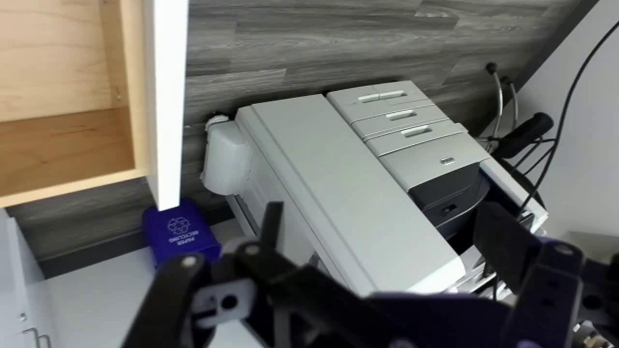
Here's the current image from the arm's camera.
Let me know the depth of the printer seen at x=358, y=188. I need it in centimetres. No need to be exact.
122 cm
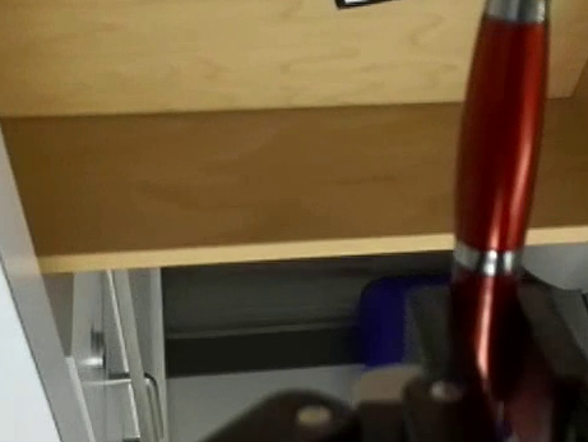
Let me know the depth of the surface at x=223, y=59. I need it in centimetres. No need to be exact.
44 cm
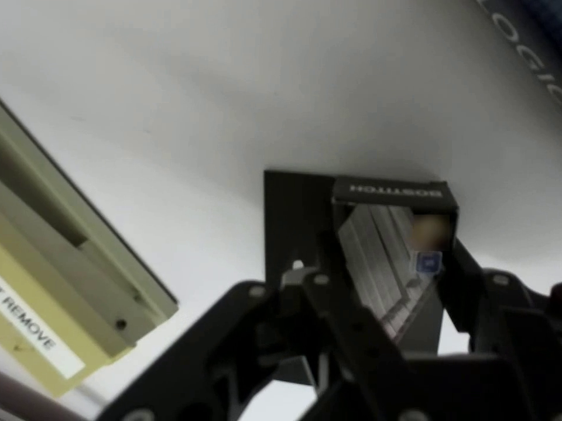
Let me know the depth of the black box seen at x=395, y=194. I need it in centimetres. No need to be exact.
15 cm
